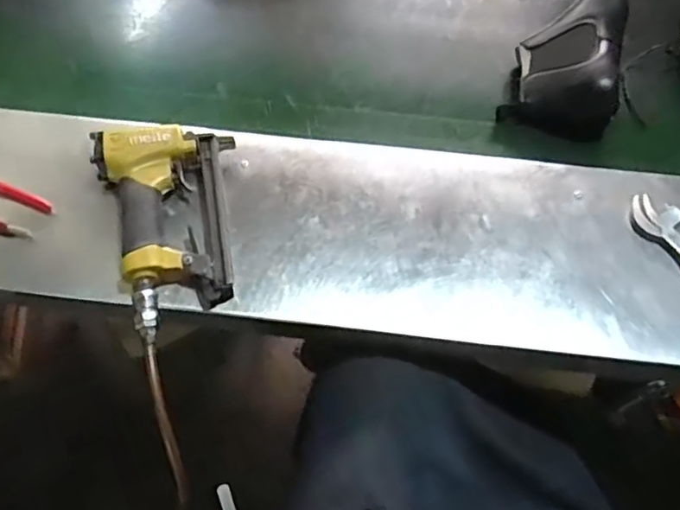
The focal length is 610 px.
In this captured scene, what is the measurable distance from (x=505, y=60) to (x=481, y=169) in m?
0.231

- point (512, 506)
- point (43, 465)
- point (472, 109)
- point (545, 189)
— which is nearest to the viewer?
point (512, 506)

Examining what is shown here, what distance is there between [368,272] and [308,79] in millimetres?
320

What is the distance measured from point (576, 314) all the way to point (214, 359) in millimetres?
835

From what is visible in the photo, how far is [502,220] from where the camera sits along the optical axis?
0.631m

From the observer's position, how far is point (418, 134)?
0.716 meters

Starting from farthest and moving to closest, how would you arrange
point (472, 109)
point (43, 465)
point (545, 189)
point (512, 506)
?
1. point (43, 465)
2. point (472, 109)
3. point (545, 189)
4. point (512, 506)

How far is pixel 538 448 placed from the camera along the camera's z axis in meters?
0.615

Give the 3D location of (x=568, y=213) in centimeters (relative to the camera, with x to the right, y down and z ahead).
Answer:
(24.2, -4.4, 64.0)

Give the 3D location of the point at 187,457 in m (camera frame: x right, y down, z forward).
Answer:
(-0.308, 0.405, 1.246)

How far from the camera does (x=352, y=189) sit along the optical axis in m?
0.649

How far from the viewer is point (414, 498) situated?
22.49 inches

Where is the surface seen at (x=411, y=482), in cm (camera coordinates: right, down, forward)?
(6.6, 20.9, 57.5)

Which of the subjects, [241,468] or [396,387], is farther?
[241,468]

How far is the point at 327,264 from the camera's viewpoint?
0.609m

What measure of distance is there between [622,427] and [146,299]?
751 mm

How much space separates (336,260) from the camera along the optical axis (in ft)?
2.000

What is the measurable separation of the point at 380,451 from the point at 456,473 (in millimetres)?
79

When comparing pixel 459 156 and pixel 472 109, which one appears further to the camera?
pixel 472 109

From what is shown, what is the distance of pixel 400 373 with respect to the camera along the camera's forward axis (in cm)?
59.8

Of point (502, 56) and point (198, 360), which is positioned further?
point (198, 360)

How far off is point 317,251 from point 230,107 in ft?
0.813

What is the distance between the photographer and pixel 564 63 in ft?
2.359
